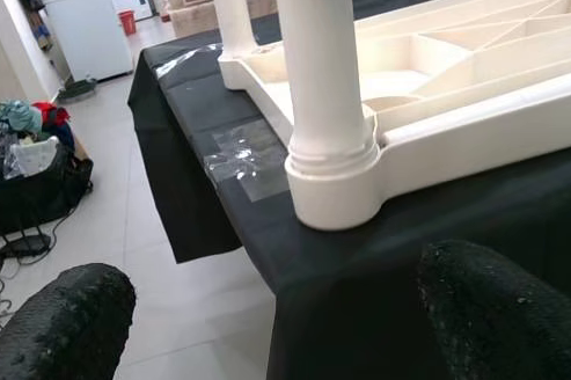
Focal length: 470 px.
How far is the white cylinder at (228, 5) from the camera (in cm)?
55.1
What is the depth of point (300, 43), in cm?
25.4
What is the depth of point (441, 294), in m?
0.089
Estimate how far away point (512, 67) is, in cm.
37.9
